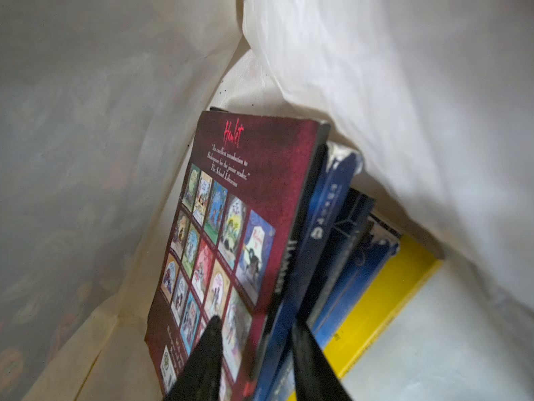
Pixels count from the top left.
Suppose the dark red book at (x=253, y=166) stays put and the blue book at (x=343, y=161) gets nudged toward it. Seen from the camera, does the blue book at (x=343, y=161) slide left or right?
left

If the image were rotated 90 degrees clockwise, would the blue book at (x=343, y=161) be above or below the dark red book at (x=253, y=166)?
below

